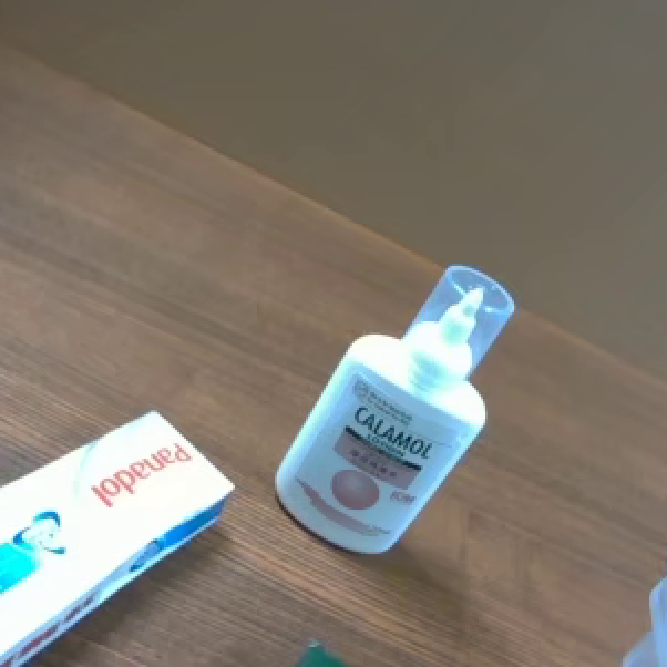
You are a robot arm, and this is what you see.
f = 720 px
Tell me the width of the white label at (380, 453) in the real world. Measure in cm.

Close to 5.0 centimeters.

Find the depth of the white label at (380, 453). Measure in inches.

Looks like 11.6 inches.

